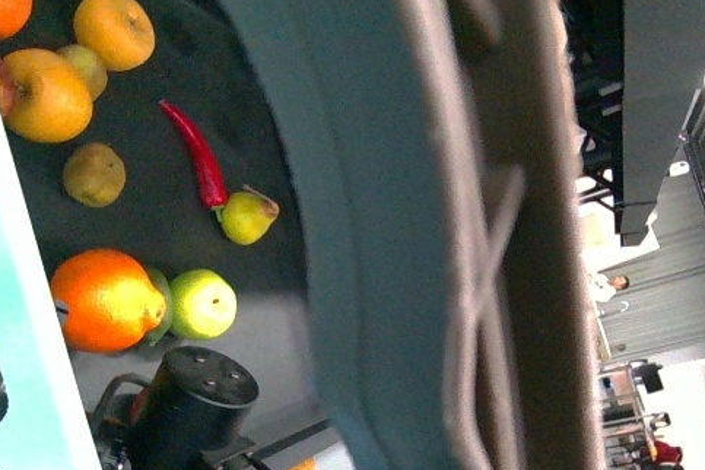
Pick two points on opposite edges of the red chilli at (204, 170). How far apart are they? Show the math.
Actual span ≈ 13.4 cm
Edges: (177, 107), (220, 206)
Apparent span = √((220 − 177)² + (206 − 107)²) = 108 px
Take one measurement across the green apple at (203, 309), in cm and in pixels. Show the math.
Actual span ≈ 7.5 cm
Edges: (203, 269), (203, 339)
Apparent span = 339 − 269 = 70 px
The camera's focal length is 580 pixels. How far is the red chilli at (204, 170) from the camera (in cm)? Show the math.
Depth = focal length × actual span / apparent span = 580 × 13.4 / 108 = 72.0 cm
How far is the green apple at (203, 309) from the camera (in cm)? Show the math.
Depth = focal length × actual span / apparent span = 580 × 7.5 / 70 = 62.1 cm
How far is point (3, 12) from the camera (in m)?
0.47
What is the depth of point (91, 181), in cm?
54.6
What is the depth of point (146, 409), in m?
0.34
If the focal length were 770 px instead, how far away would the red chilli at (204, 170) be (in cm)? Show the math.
Depth = focal length × actual span / apparent span = 770 × 13.4 / 108 = 95.5 cm
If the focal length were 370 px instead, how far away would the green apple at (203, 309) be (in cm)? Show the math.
Depth = focal length × actual span / apparent span = 370 × 7.5 / 70 = 39.6 cm
